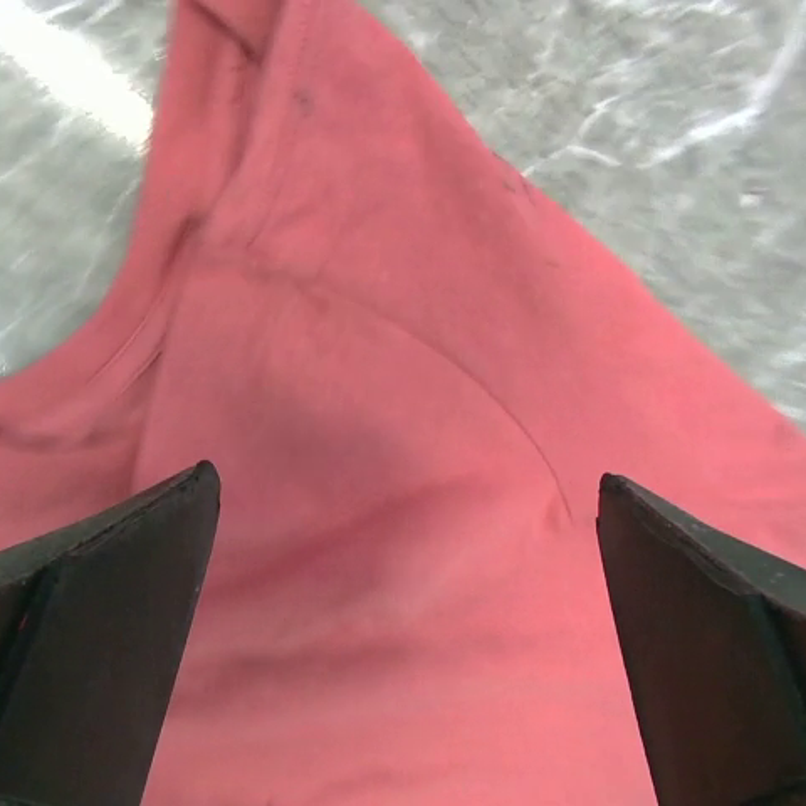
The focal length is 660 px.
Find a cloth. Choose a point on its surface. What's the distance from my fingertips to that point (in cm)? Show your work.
Where the fingertips would meet: pixel (406, 485), depth ~ 14.9 cm
Cloth: pixel (351, 314), depth ~ 26.7 cm
Forward = object depth - fingertip depth = 26.7 - 14.9 = 11.8 cm
Right of the fingertips ~ -2.7 cm
Down from the fingertips ~ -5.5 cm
Straight-line distance = sqrt(forward**2 + right**2 + down**2) = sqrt(11.8**2 + (-2.7)**2 + (-5.5)**2) = 13.3 cm
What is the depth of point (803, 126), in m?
0.354
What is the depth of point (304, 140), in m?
0.242
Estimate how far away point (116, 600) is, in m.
0.102
